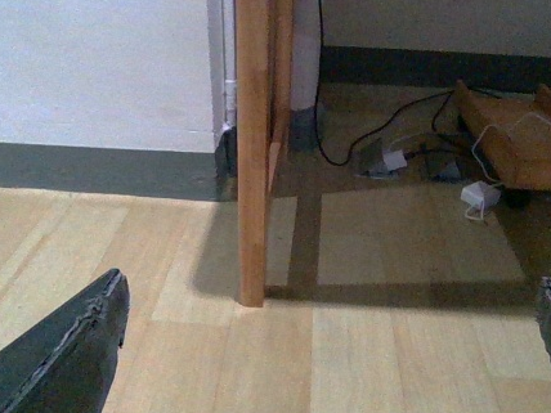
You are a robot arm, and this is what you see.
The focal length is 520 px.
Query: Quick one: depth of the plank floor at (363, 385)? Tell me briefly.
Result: 26.6 in or so.
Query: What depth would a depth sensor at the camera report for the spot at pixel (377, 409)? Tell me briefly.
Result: Approximately 25.4 in.
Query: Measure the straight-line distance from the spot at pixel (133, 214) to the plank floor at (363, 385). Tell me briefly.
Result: Estimated: 21.6 in.
